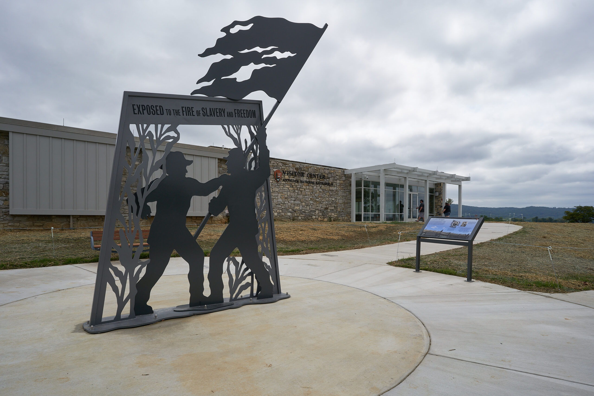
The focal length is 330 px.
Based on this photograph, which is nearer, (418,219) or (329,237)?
(329,237)

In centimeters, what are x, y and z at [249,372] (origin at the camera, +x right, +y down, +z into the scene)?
(-40, 147, 276)

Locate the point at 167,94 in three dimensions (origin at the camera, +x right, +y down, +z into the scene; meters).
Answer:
(-1.71, -1.36, 4.33)

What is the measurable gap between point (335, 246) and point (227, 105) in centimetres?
887

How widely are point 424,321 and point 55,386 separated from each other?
3.80 metres

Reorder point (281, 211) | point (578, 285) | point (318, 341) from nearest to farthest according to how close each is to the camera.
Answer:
point (318, 341) → point (578, 285) → point (281, 211)

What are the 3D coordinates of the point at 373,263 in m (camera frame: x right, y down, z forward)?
(1.96, 1.66, 8.36)

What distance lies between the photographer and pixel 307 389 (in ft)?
8.20

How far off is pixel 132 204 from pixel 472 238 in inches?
234

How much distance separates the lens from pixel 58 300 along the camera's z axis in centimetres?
488

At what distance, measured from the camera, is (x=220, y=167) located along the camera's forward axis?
1889 centimetres

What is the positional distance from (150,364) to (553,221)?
3239 cm

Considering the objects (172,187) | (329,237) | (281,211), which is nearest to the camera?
(172,187)

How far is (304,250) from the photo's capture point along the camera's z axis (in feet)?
36.3

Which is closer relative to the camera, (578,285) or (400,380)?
(400,380)

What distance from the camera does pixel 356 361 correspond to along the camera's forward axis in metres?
2.99

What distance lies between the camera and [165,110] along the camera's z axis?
4.32 meters

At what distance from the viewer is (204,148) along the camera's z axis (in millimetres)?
17656

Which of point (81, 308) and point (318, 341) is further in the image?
point (81, 308)

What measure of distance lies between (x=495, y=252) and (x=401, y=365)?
9478mm

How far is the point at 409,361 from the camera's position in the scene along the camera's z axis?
9.78 feet

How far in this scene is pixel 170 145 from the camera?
429 cm

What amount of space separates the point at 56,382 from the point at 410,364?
9.61 ft
